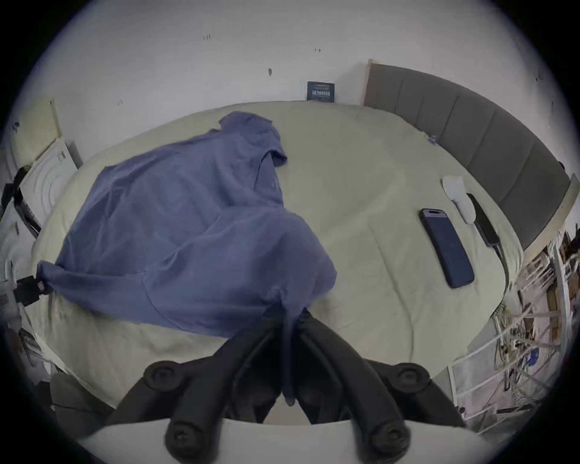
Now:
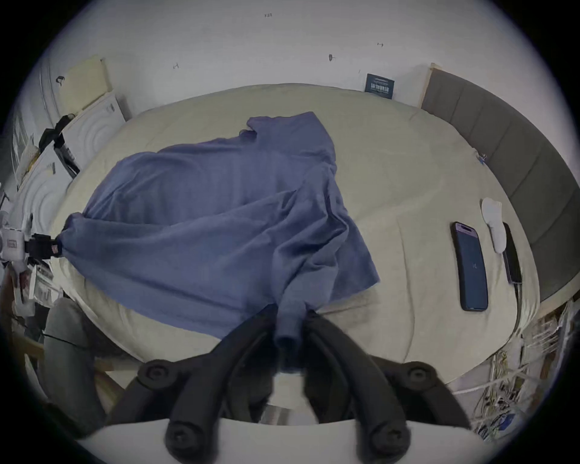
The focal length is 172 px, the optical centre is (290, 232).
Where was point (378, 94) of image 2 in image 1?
[320, 99]
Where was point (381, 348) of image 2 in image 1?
[387, 353]
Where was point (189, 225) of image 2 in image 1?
[158, 281]
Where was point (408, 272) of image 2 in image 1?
[391, 273]
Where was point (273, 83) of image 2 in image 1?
[216, 106]
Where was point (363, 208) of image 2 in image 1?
[332, 222]
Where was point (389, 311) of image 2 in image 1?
[384, 317]
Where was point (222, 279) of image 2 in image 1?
[208, 332]
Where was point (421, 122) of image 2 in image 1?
[367, 119]
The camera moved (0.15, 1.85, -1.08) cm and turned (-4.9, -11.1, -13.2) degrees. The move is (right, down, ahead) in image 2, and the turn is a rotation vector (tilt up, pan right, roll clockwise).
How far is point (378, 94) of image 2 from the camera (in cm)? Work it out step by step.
Match in image 1: (320, 99)
Lens distortion: too large to triangulate
Estimated depth ≈ 71.9 cm
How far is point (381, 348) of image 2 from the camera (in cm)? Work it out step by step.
Match in image 1: (387, 353)
Lens distortion: too large to triangulate
Estimated depth ≈ 13.4 cm
